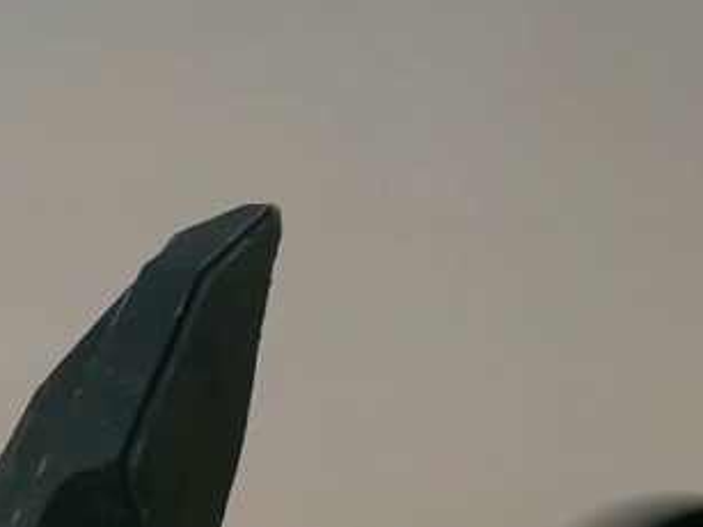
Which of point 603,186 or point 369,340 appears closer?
point 369,340

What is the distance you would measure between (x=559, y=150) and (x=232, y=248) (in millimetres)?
418

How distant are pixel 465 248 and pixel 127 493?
0.37 m

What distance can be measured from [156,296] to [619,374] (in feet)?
1.01

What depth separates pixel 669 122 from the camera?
51.8cm

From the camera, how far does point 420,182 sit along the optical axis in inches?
19.05

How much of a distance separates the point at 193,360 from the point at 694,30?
0.60 meters

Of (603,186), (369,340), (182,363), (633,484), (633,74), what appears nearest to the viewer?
(182,363)

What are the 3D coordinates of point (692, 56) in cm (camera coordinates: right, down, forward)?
(23.1, -14.0, 58.1)

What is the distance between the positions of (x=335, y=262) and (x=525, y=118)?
0.17 metres

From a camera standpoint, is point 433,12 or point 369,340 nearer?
point 369,340

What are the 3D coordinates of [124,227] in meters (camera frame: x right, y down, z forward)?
(-0.113, -0.019, 0.467)

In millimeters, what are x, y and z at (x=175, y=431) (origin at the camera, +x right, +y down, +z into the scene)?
(-17, 16, 91)

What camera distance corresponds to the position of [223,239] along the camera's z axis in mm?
110

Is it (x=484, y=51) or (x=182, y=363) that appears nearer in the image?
(x=182, y=363)

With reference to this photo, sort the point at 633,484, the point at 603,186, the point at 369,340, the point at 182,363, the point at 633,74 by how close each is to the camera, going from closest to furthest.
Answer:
the point at 182,363 < the point at 633,484 < the point at 369,340 < the point at 603,186 < the point at 633,74

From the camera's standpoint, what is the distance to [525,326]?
1.305 feet

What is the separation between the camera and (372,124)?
53.2cm

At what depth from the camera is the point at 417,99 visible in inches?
21.73

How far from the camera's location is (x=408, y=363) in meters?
0.39

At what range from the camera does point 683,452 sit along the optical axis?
0.34 metres

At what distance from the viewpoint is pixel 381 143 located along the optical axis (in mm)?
516

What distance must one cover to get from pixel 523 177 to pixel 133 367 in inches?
16.29
